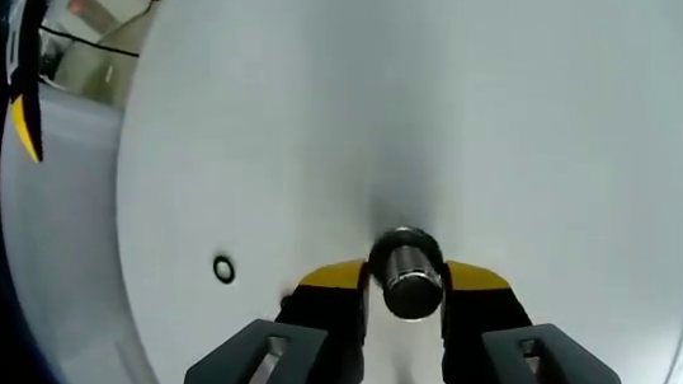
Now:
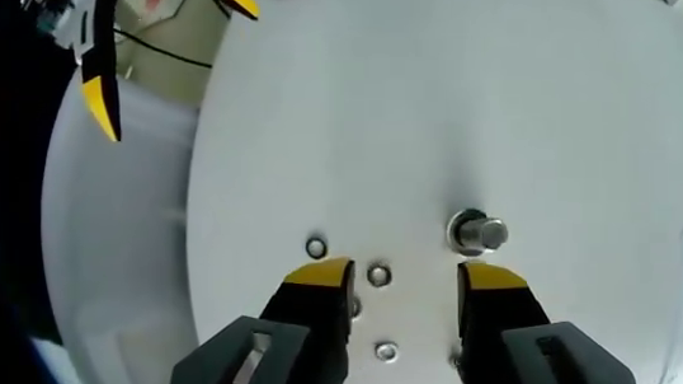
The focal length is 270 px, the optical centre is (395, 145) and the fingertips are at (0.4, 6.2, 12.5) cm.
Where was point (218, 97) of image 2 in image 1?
[143, 92]
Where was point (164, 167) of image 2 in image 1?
[97, 175]
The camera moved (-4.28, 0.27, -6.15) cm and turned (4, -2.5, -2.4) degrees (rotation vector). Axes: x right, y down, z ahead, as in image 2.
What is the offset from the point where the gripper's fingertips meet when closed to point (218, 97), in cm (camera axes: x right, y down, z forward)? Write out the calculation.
Same point in image 1: (143, 92)
Lens distortion: too large to triangulate
Depth ≈ 24.1 cm
Right of the camera ≈ -18.9 cm
Down from the camera ≈ -5.2 cm
From the fingertips = (right, down, depth) − fingertips = (-18.9, -5.2, 24.1) − (0.4, 6.2, 12.5) = (-19.3, -11.4, 11.6) cm
Between the fingers? no
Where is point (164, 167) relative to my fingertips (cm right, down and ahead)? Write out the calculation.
Same point in image 1: (97, 175)
Lens distortion: too large to triangulate
Depth ≈ 20.7 cm
Right of the camera ≈ -24.4 cm
Down from the camera ≈ 2.3 cm
From the fingertips = (right, down, depth) − fingertips = (-24.4, 2.3, 20.7) − (0.4, 6.2, 12.5) = (-24.8, -3.9, 8.2) cm
Between the fingers? no
